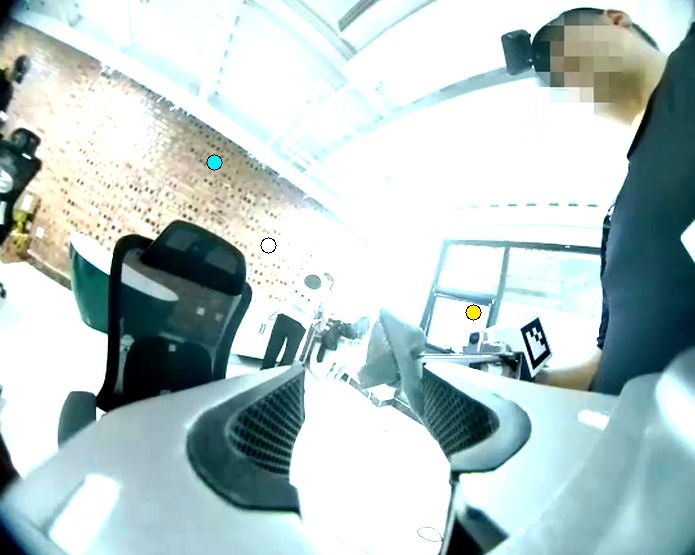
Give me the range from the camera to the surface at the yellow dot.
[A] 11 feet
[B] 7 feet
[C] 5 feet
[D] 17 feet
B
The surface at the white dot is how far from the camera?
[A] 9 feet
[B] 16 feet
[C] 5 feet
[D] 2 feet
A
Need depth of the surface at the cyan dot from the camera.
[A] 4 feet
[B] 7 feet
B
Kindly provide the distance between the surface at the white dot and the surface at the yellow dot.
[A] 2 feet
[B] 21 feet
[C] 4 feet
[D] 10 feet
D
